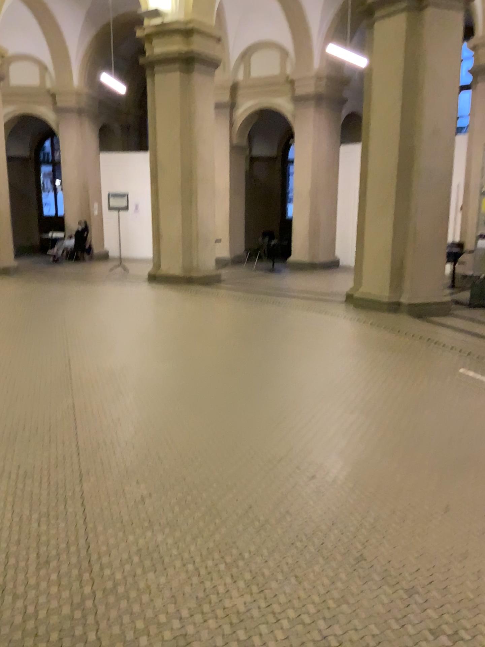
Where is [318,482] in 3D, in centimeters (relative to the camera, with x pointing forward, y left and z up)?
(278, -40, -86)

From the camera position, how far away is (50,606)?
6.22ft

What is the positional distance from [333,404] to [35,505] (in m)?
2.15

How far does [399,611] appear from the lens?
1.88 m

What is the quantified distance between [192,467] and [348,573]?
111cm

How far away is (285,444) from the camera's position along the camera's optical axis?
323cm

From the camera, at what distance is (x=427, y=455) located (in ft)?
10.2

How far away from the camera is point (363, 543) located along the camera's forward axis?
2273 millimetres

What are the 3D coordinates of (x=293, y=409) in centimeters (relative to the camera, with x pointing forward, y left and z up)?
(380, -36, -66)

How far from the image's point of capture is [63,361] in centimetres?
484

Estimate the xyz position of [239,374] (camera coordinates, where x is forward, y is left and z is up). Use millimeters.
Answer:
(4574, 13, -490)

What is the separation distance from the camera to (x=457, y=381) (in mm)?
4434

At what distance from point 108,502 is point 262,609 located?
3.24 ft

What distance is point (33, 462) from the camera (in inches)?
118

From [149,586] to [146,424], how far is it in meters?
1.56

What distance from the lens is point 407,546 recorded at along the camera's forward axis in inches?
88.8

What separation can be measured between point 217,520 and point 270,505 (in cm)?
28
